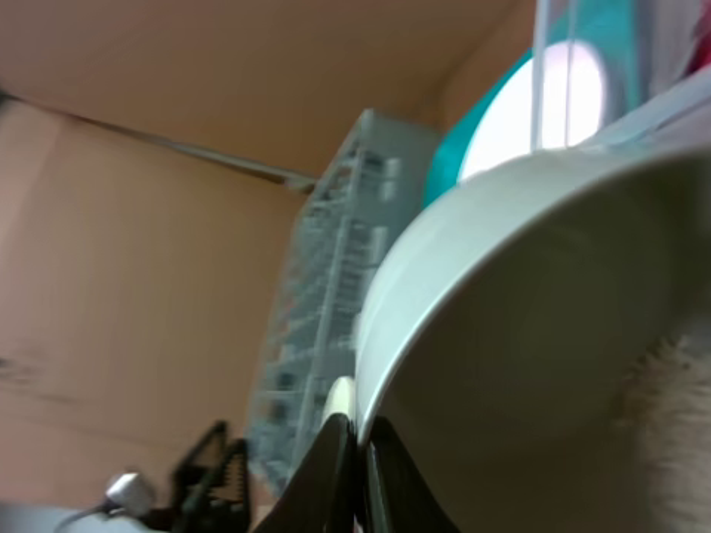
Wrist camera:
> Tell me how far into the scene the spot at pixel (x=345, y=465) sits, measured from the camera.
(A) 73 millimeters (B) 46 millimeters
A
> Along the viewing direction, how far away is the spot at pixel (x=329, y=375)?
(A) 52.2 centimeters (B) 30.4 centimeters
A
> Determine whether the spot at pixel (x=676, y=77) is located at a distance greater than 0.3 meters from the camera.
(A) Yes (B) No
B
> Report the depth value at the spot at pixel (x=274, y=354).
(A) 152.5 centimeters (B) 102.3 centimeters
B
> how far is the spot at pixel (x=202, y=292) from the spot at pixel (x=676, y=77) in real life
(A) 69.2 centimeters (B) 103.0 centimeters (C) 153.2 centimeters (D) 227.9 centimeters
B
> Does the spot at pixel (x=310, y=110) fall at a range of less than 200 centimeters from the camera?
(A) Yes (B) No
A
